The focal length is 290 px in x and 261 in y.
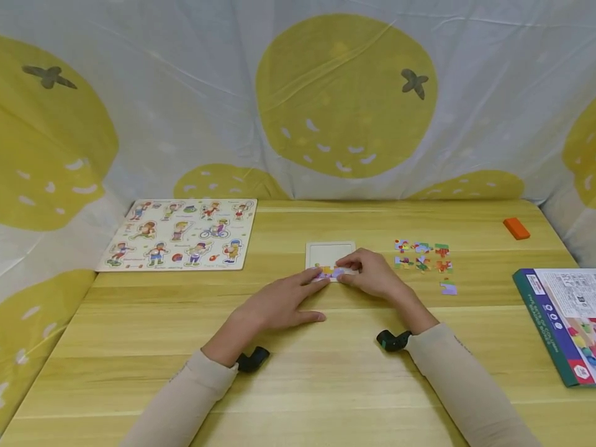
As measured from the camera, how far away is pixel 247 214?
72.9cm

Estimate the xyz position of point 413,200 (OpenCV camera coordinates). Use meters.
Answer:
(0.295, -0.065, 0.716)

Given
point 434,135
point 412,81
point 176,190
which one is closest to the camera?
point 412,81

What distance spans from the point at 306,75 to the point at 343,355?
1.707 feet

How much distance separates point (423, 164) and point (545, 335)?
41.7 cm

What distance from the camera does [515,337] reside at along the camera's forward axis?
0.482 metres

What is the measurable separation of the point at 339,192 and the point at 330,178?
5.4 cm

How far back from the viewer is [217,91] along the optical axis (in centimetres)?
53.6

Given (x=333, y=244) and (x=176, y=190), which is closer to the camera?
(x=333, y=244)

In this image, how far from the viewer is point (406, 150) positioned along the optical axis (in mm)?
574

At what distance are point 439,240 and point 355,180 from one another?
244 mm

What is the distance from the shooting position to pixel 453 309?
544 mm

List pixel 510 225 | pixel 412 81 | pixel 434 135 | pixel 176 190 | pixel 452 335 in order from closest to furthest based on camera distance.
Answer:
1. pixel 452 335
2. pixel 412 81
3. pixel 434 135
4. pixel 510 225
5. pixel 176 190

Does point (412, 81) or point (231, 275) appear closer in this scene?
point (412, 81)

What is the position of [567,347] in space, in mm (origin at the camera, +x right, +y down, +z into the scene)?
(444, 227, 426)

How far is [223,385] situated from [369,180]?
0.504m

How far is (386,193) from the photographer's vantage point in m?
0.695

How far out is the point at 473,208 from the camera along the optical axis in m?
0.678

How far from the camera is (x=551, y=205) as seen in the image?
65.0cm

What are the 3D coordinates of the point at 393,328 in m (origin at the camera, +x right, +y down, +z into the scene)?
(0.171, 0.209, 0.507)

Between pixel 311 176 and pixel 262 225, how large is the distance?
0.560 feet

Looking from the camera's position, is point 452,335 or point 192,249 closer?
point 452,335

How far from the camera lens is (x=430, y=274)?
575mm
